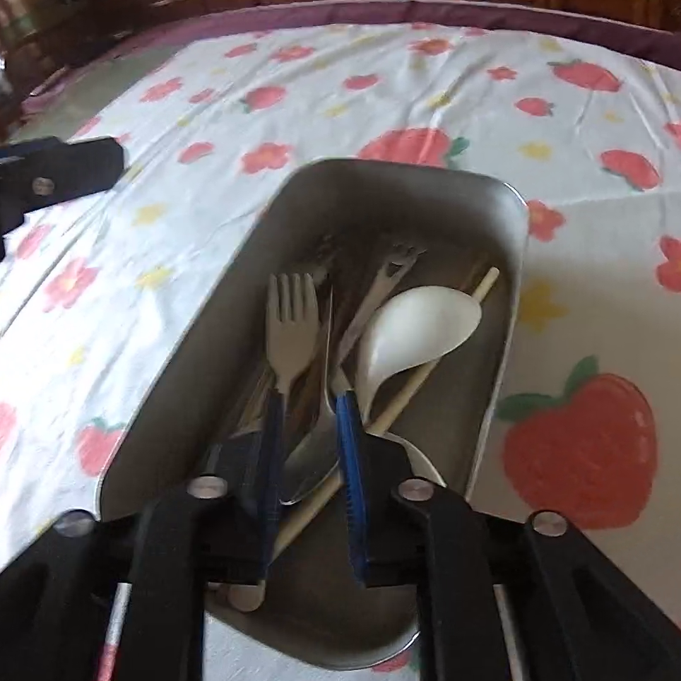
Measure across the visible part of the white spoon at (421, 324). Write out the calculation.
Real size ≈ 6.0 cm
Edges: (356, 379), (461, 292)
Size in the image = sqrt((461 - 356)^2 + (379 - 292)^2) = 136 px
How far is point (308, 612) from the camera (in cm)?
14.1
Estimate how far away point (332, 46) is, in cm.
46.7
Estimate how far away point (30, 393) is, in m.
0.240
